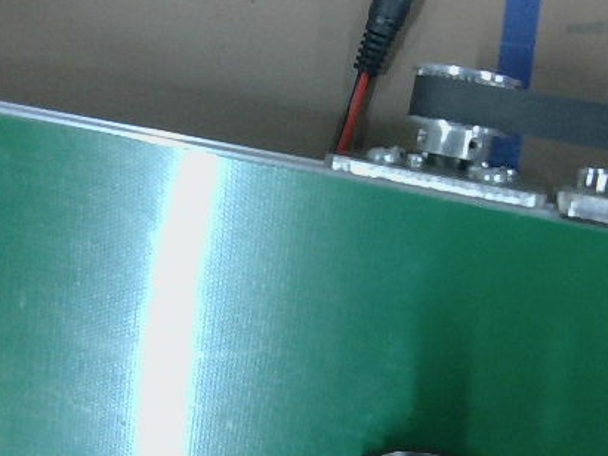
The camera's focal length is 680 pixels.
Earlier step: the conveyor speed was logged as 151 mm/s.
> For this image, determine the depth of the spot at pixel (x=36, y=418). Give it in millimeters. Just the number.
179
> What's the depth of the green conveyor belt at (x=181, y=367) in this frame? Give it in millimeters. Just the number.
167
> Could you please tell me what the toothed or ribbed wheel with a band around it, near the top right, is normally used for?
Transmitting rotation through a belt
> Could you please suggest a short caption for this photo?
Green conveyor with a pulley drive
> The spot at pixel (x=244, y=99) further away than the spot at pixel (x=95, y=428)?
Yes.
> Tell me the distance between the camera and the spot at pixel (x=428, y=46). Give it in millimeters. Just the number.
208
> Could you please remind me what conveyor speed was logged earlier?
151 mm/s
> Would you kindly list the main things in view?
A green belt-like surface with a metal edge, a metal pulley with a dark belt, a black connector with a red and black cable, a blue strip, and part of a dark object at the bottom edge.
